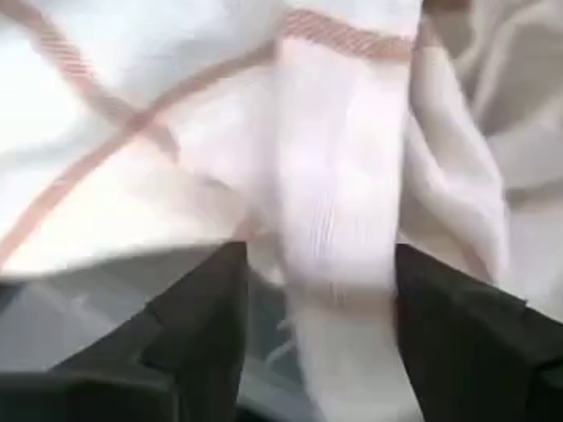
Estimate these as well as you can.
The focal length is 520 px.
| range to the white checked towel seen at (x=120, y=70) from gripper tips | 7 centimeters |
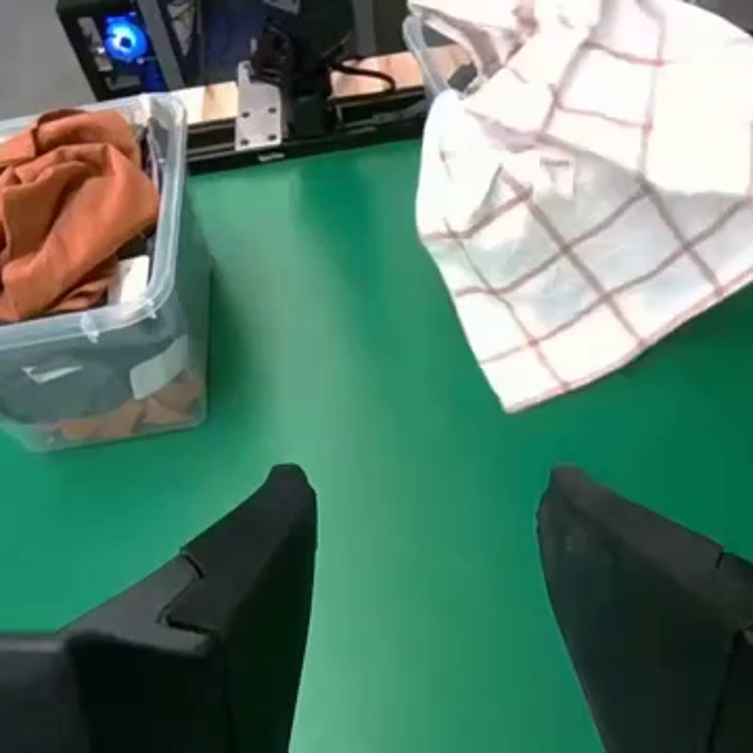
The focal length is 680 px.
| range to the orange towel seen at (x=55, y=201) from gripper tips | 45 centimeters |
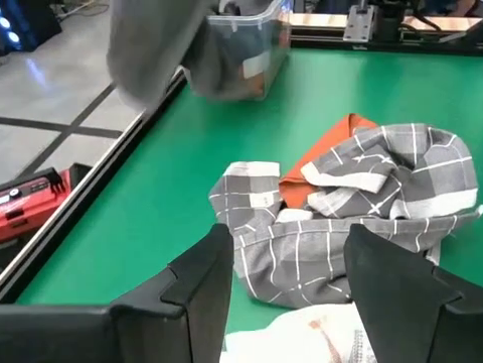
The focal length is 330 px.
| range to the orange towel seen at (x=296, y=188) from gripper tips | 29 centimeters |
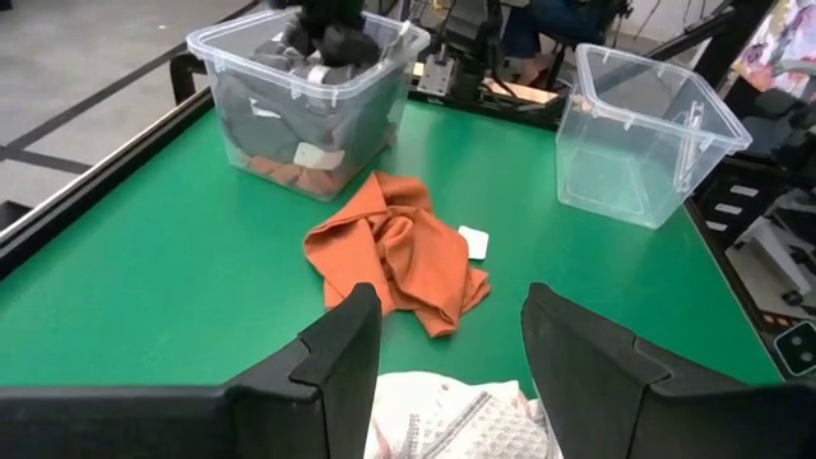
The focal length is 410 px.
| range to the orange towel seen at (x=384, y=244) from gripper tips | 29 centimeters |
